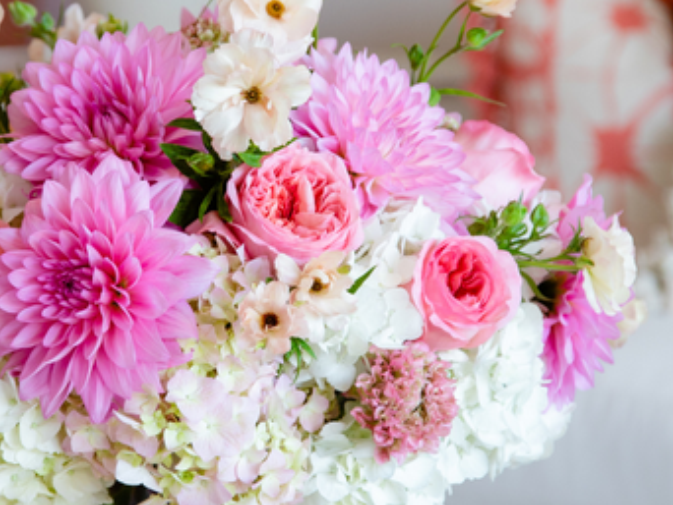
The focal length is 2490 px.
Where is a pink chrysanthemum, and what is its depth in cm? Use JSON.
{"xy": [93, 289], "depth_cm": 115.1}
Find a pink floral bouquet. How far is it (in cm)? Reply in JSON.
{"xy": [199, 317], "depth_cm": 118.4}
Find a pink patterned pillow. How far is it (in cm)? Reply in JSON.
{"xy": [585, 63], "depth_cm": 243.6}
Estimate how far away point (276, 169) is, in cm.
117.2
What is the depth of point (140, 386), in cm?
116.8
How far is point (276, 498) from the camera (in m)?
1.18
